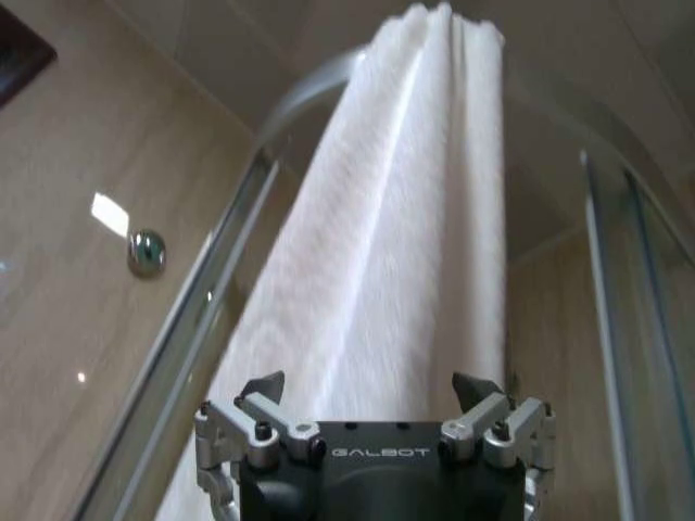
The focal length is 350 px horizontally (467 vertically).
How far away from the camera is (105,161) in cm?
93.8

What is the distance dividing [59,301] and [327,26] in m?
0.817

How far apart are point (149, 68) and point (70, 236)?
18.13 inches

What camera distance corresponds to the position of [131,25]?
1075 millimetres

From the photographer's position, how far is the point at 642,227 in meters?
0.494

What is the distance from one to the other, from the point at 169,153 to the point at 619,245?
1.086 meters

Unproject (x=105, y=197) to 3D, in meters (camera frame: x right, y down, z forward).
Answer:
(-0.634, -0.141, 0.916)

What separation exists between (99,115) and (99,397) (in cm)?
57.3

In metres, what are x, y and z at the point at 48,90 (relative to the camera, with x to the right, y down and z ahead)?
(-0.779, -0.348, 0.912)

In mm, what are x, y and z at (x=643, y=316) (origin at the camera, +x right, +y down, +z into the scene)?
(373, 45, 438)

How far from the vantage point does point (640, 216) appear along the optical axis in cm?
50.2

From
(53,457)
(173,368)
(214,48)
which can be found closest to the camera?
(173,368)

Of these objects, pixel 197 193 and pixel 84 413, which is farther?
pixel 197 193

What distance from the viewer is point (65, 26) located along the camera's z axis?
38.48 inches

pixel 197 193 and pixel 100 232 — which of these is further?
pixel 197 193

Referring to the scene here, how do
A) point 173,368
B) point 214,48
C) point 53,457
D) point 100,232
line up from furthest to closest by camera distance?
point 214,48
point 100,232
point 53,457
point 173,368

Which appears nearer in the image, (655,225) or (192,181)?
(655,225)

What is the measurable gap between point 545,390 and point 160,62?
1.369 m

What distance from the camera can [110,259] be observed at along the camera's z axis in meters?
0.883

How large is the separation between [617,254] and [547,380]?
61.6cm

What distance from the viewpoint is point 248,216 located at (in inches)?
25.54

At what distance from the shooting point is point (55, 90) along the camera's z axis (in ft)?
3.019

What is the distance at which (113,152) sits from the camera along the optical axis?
3.129ft
